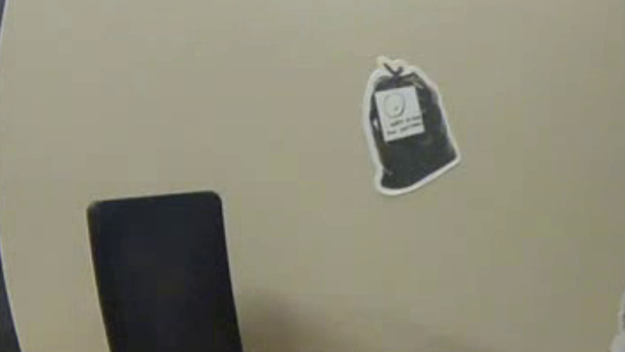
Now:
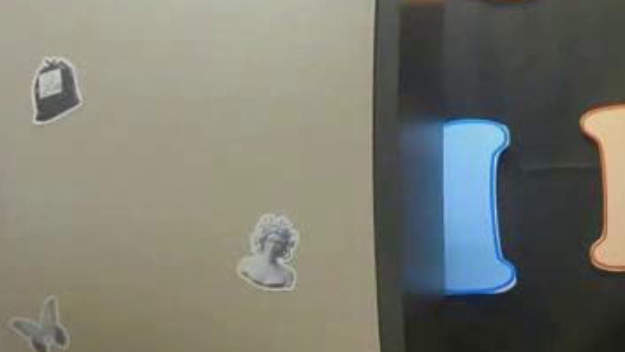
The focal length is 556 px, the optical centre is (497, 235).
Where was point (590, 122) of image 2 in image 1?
out of view
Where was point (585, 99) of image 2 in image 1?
out of view
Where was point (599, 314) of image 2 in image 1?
out of view
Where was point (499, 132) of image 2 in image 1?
out of view
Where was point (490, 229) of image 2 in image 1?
out of view
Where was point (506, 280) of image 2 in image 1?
out of view
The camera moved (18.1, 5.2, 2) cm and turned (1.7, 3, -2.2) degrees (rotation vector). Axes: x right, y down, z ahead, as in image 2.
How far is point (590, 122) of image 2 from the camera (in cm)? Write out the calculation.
Match in image 1: out of view, so can't triangulate
Depth ≈ 88.7 cm
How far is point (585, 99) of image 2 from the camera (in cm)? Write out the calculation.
Match in image 1: out of view, so can't triangulate
Depth ≈ 88.5 cm
